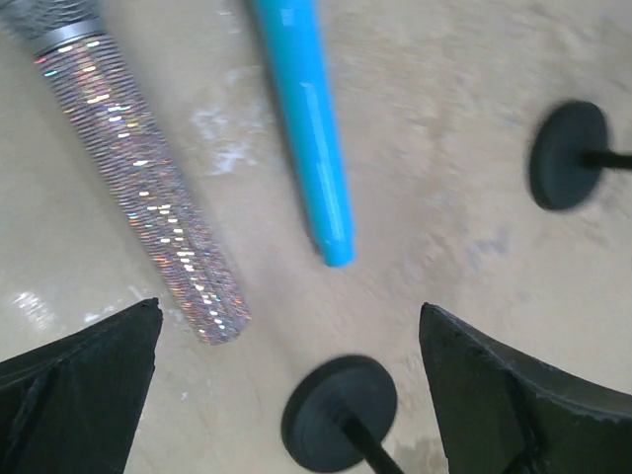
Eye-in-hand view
### What advance is still needed to bring the fingertips level with the sparkly microphone at (58,25), in centimeters?
11.8cm

### In order to align with the sparkly microphone at (58,25), should the arm translate left or right?
left

